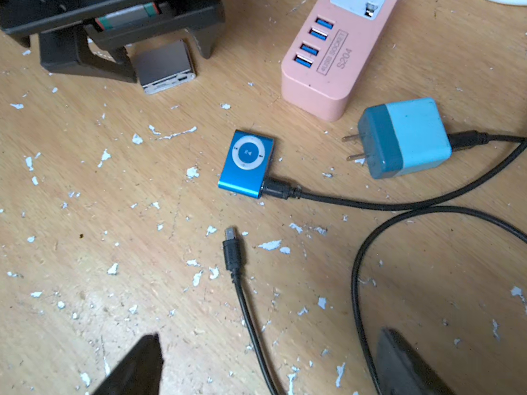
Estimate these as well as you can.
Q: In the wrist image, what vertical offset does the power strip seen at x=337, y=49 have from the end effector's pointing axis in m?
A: up: 0.060
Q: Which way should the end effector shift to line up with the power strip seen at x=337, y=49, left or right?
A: right
